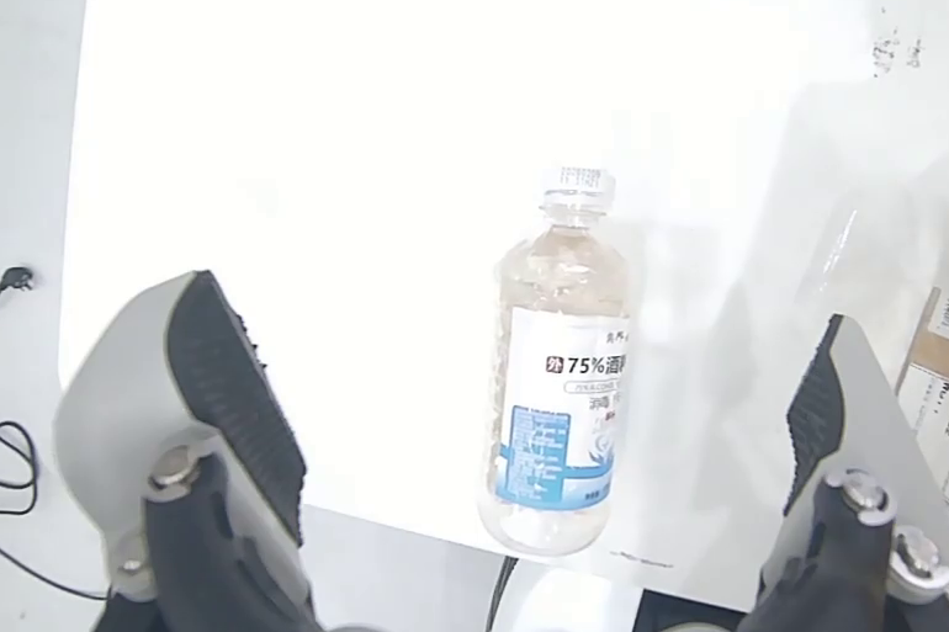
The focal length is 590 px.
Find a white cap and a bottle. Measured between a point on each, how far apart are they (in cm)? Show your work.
White cap: at (587, 190), depth ≈ 26.1 cm
Bottle: at (560, 285), depth ≈ 25.7 cm
Difference in the image plane ≈ 4.4 cm
Depth difference = 26.1 - 25.7 = 0.4 cm
Straight-line distance = sqrt(difference in the image plane^2 + depth difference^2) = sqrt(4.4^2 + 0.4^2) = 4.4 cm
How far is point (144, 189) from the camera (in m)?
0.32
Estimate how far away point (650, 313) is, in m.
0.31
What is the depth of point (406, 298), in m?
0.32
